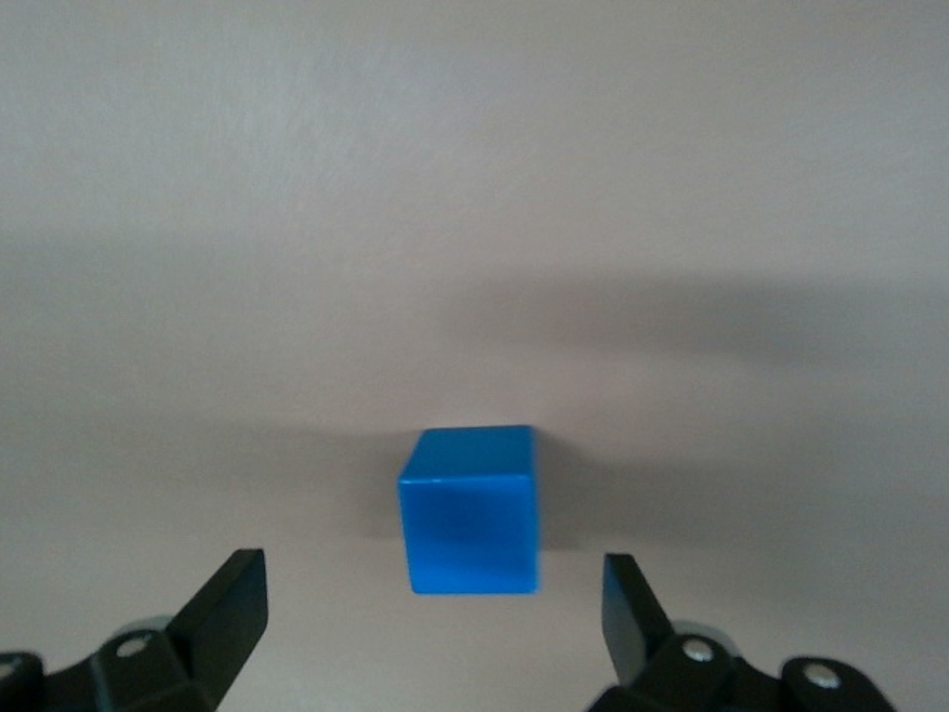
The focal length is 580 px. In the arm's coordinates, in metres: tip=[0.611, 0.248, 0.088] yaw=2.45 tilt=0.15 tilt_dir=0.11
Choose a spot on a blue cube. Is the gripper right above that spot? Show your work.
Blue cube: pixel (469, 508)
Where the gripper would land: (460, 495)
Error right in the picture ≈ 0.003 m
Error up in the picture ≈ -0.005 m
Picture right, in the arm's axes = (cos(yaw), sin(yaw)) = (cos(2.45), sin(2.45)) = (-0.770, 0.638)
Picture up, in the arm's axes = (-sin(yaw), cos(yaw)) = (-0.638, -0.770)
Move = error right × picture right + error up × picture up = 0.003 × (-0.770, 0.638) + (-0.005) × (-0.638, -0.770) = (0.001, 0.006) m
Target = tip + move = (0.611, 0.248) + (0.001, 0.006) = (0.612, 0.254) m
Length of the move = √(0.001² + 0.006²) = 0.006 m
Lined up (within 0.02 m)? 0.006 < 0.02, so yes
